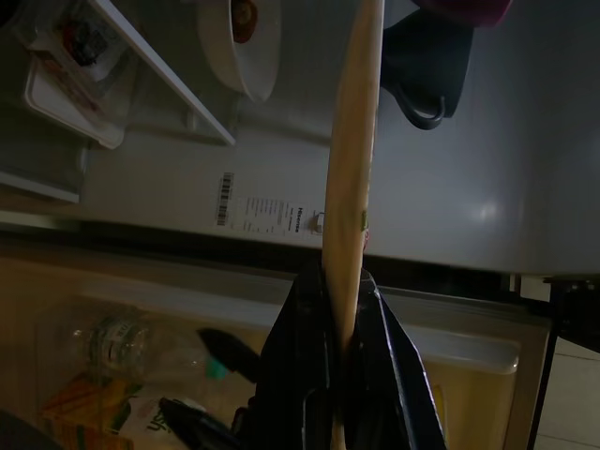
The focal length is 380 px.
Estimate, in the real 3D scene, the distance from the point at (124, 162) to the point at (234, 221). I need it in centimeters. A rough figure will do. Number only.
19
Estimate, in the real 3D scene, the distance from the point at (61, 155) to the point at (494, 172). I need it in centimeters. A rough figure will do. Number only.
58
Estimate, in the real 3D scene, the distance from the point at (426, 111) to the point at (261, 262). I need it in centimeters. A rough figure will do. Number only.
27
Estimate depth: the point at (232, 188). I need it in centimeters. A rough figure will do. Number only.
49
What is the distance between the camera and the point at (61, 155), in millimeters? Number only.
526
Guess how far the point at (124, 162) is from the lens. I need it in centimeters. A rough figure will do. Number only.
52
